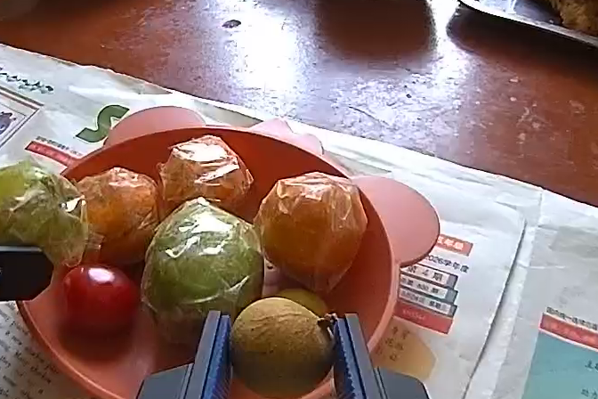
For the green fruit located at [279, 342], the stationary target, which direction must the orange bowl located at [403, 225] be moved horizontally in the image?
=> left
Is the green fruit located at [279, 342] less wide than 2 in?
=> yes
Up or down in the image: which way must the green fruit located at [279, 342] move to reach the orange bowl located at [403, 225]?
=> up
Destination is the orange bowl located at [403, 225]. Moving the green fruit located at [279, 342] there: closer to the camera or farther from the camera?
=> farther
